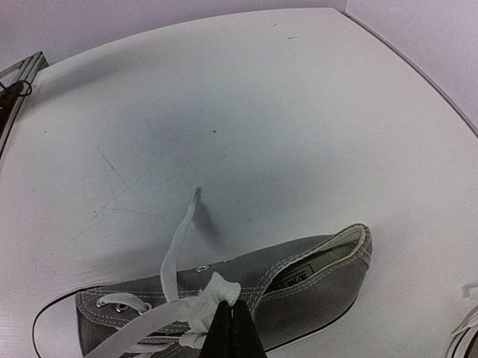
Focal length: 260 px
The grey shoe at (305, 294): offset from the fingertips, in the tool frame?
right: 4.2 cm; down: 4.0 cm; forward: 3.5 cm
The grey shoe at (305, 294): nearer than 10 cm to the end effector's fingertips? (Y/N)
Y
